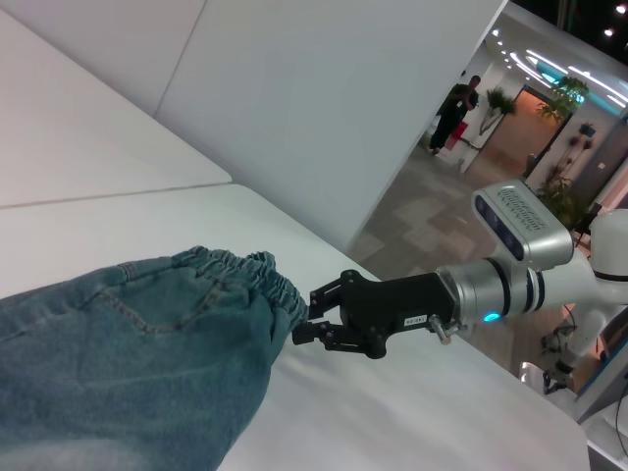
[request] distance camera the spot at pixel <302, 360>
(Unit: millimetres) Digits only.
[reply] 561
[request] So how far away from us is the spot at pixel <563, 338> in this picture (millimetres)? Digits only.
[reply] 2328
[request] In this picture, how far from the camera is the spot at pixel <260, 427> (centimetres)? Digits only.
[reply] 44.8
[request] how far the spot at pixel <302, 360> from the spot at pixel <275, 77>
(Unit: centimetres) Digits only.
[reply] 51.7
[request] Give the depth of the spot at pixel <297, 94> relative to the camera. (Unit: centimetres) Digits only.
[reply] 91.5
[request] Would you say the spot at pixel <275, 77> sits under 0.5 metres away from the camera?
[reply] No.
